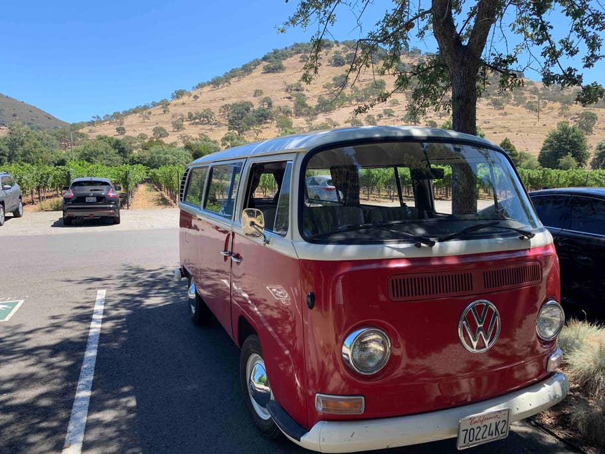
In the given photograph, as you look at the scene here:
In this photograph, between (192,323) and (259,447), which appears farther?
(192,323)

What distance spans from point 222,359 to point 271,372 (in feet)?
6.39

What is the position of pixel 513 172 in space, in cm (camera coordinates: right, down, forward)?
(158, -41, 325)

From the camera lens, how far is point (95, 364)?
446 cm

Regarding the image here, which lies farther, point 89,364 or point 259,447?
point 89,364

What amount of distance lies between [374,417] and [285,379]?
1.85 ft

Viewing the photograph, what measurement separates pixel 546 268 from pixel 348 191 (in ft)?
4.38

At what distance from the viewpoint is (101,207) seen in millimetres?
15250

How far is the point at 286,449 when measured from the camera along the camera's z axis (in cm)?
301

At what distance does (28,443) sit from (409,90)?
808 cm

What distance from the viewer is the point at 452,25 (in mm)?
5711

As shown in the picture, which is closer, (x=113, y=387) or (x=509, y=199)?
(x=509, y=199)

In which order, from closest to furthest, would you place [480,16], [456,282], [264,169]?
[456,282], [264,169], [480,16]

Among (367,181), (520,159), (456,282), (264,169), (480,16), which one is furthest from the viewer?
(520,159)

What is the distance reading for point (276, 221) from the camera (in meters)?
2.87

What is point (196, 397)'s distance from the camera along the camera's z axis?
148 inches

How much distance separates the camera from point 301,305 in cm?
238

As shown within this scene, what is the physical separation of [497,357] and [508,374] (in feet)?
0.51

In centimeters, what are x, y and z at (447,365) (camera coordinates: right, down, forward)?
(80, 77, 240)

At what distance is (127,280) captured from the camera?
805 cm

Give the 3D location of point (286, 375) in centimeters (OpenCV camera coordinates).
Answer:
(-9, 88, 256)

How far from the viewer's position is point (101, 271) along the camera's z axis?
8688mm

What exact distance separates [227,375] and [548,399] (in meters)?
2.75
